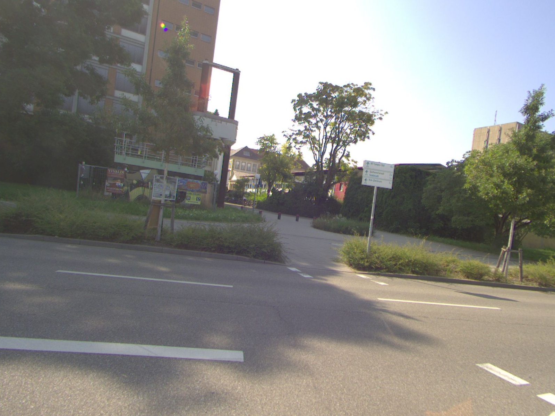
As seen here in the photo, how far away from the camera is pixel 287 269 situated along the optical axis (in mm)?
9172

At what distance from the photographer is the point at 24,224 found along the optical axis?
9.19 meters

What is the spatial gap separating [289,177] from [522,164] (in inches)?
1466

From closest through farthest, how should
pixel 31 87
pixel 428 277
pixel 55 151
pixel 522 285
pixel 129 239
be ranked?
pixel 129 239 → pixel 428 277 → pixel 522 285 → pixel 31 87 → pixel 55 151

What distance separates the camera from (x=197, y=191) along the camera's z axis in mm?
19684

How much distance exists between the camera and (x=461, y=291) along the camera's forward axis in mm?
9091

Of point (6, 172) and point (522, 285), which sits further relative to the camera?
point (6, 172)

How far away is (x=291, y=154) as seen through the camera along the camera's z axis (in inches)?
2002

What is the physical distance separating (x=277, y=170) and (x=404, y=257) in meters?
37.9

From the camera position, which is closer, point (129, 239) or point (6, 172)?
point (129, 239)

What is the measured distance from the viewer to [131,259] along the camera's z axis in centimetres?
796

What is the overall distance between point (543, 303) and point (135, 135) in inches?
469

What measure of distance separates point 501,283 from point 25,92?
73.3 ft

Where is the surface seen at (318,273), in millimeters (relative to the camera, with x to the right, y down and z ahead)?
(1106, 1689, 9055)

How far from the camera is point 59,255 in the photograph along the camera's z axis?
7469 mm

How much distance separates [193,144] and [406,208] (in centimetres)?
2315

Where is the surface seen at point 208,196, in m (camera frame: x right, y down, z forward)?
(-4.15, -0.65, 21.14)

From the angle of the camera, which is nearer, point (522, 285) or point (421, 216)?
point (522, 285)

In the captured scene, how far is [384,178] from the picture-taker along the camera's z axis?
1077 centimetres

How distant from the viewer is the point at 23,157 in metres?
23.7

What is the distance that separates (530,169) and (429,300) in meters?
7.69

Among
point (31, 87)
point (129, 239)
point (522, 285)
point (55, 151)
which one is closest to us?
point (129, 239)

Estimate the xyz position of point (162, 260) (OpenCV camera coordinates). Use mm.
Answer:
(-2708, 1201, 8276)
